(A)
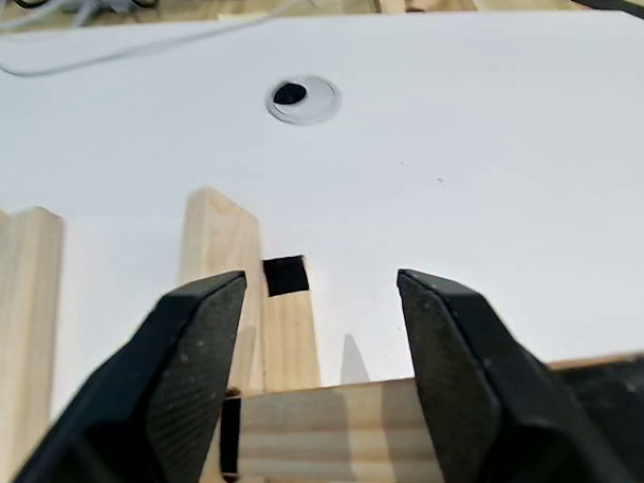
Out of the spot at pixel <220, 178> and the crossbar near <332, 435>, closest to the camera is the crossbar near <332, 435>.
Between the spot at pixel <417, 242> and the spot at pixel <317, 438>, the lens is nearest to the spot at pixel <317, 438>.
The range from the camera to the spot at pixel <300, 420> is 96mm.
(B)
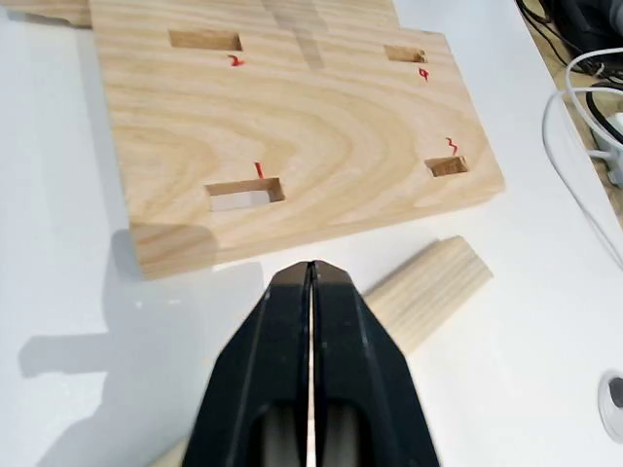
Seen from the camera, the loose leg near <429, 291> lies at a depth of 171mm.
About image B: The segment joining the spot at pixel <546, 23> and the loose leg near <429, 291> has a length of 446mm.
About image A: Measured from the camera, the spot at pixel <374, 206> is 201mm away.
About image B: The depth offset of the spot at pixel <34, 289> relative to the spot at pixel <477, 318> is -82mm.
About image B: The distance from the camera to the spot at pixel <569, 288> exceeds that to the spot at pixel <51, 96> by 108mm.
